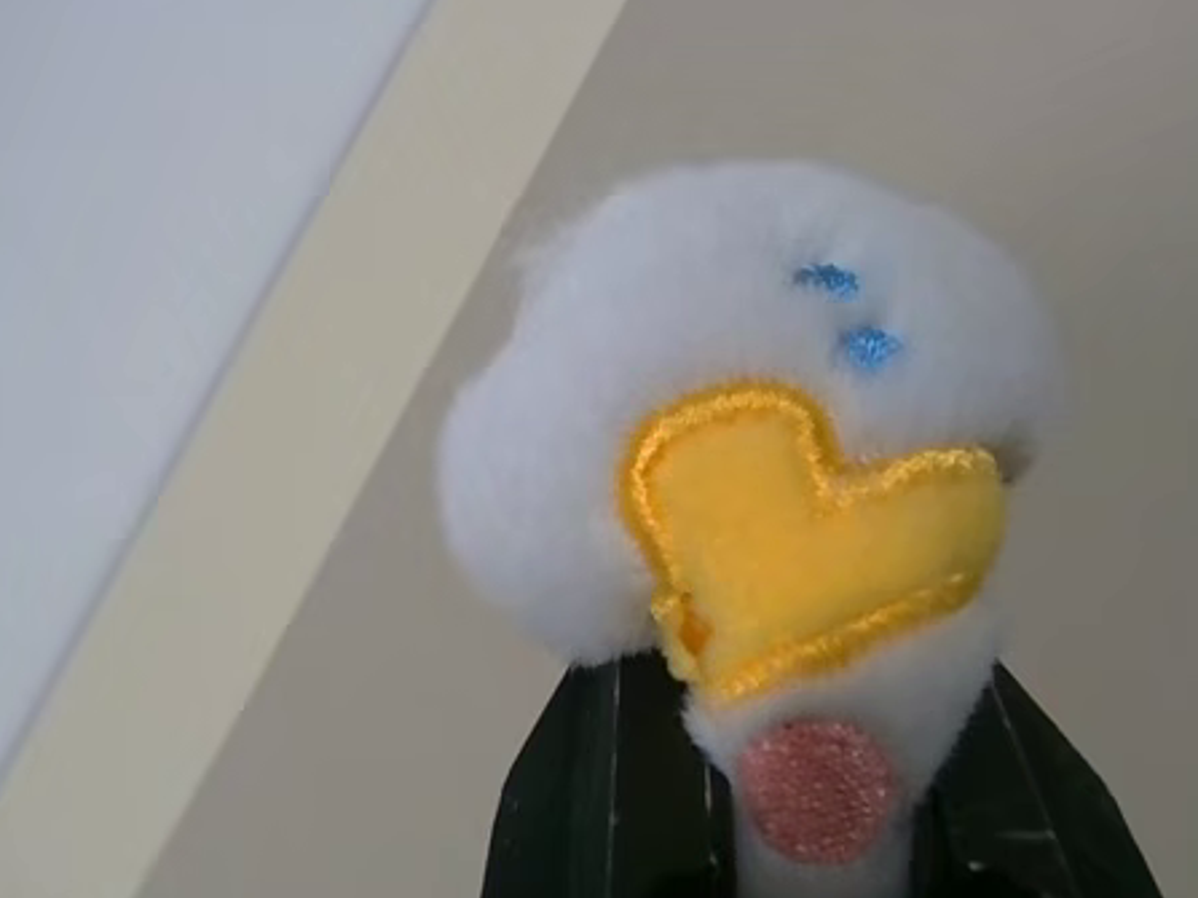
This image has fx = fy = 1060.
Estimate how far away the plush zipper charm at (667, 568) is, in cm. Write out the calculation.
Actual span: about 3.8 cm
Edge pixels: (443, 495), (990, 673)
Span in pixels = sqrt((990 - 443)^2 + (673 - 495)^2) = 575 px
Distance from the camera = focal length * actual span / span in pixels = 1060 * 3.8 / 575 = 7.0 cm
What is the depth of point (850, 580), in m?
0.062
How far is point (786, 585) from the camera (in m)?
0.063
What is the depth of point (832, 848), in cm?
6.2
